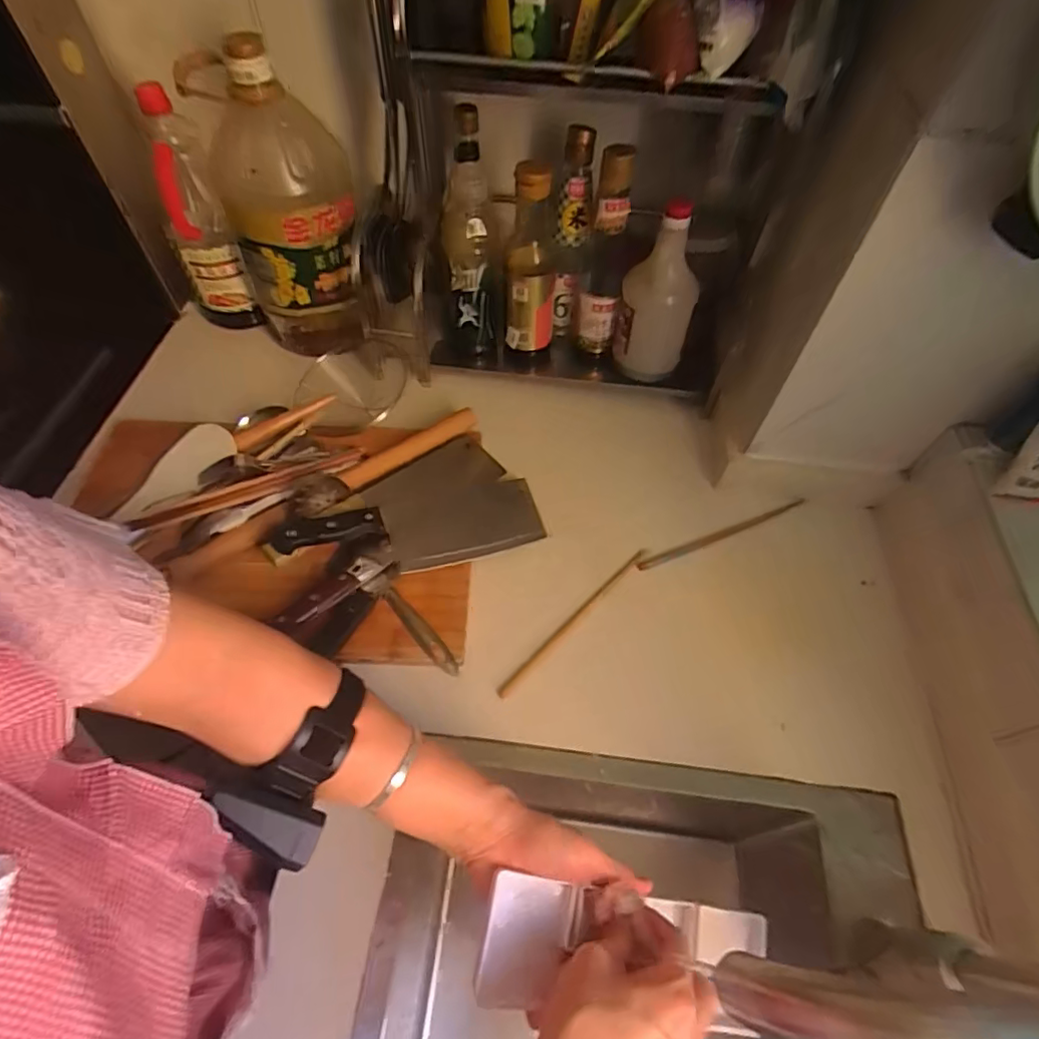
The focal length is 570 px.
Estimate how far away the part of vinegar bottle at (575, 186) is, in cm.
65.5
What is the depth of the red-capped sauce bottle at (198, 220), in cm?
72.8
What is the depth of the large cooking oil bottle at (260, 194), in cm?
69.1
